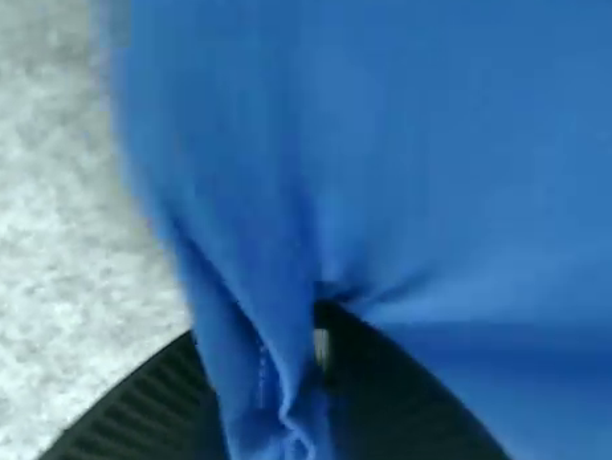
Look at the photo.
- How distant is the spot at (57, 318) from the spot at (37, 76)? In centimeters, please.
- 5.0 cm.
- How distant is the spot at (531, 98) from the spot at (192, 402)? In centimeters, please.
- 7.4 cm.
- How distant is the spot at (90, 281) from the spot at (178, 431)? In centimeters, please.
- 3.5 cm.
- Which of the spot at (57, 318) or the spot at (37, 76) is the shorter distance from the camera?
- The spot at (37, 76).
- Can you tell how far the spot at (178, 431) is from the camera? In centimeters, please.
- 9.3 cm.
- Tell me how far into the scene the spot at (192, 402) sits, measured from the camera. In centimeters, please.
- 9.8 cm.
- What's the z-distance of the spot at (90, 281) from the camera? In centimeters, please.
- 11.2 cm.
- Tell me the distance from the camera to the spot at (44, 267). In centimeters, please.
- 10.8 cm.
